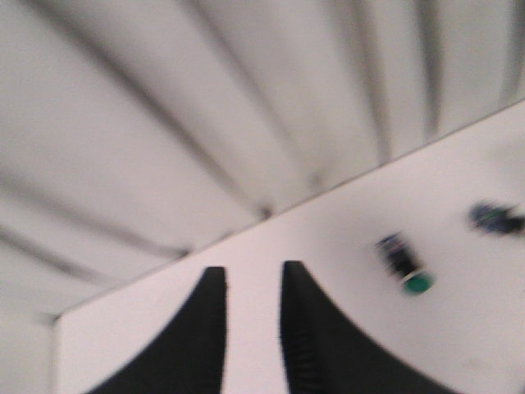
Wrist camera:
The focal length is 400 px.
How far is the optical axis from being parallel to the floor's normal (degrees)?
38 deg
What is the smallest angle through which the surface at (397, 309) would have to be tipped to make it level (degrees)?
0 deg
